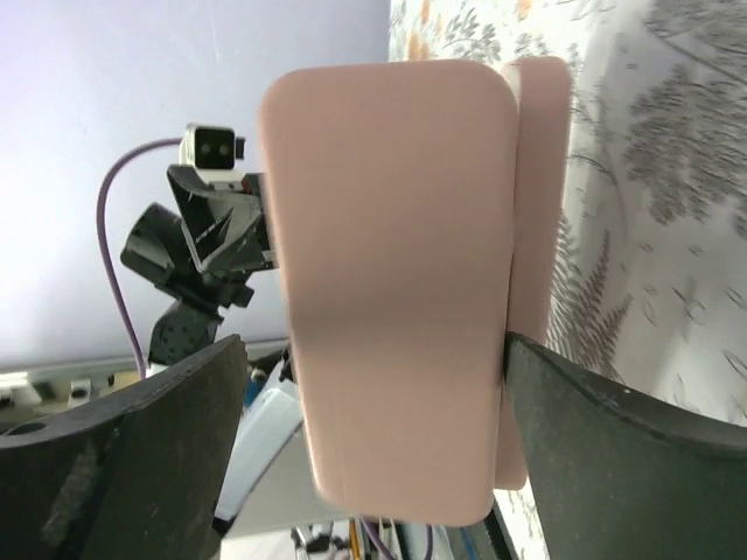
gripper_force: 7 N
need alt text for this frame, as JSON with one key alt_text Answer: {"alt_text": "Close-up view from a gripper with a smooth rounded rectangular item in front, a robot arm on one side and a plant-patterned surface on the other."}
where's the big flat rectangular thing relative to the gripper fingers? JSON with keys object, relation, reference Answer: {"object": "flat rectangular item", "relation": "between", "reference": "gripper fingers"}
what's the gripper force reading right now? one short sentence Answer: The gripper force reads 7 N.
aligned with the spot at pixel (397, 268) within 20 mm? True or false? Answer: False
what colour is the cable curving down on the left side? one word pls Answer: Purple
